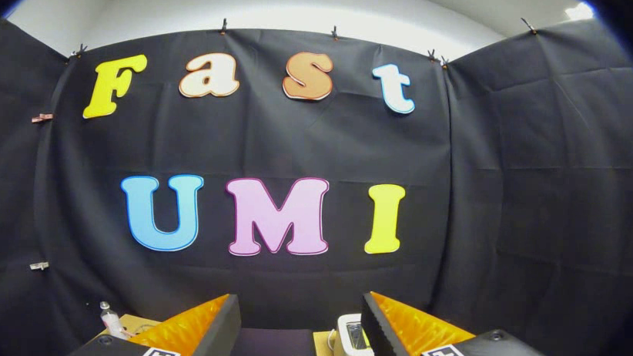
(1) Depth of point (201,65) from the viewer?
Solution: Roughly 86.2 centimetres
(2) Point (467,129) vs the small white toaster-like appliance at (355,350), which is nearer the lens?
Solution: The small white toaster-like appliance at (355,350)
(3) I want to know how far point (292,38) is from the camera.
Solution: Roughly 95.2 centimetres
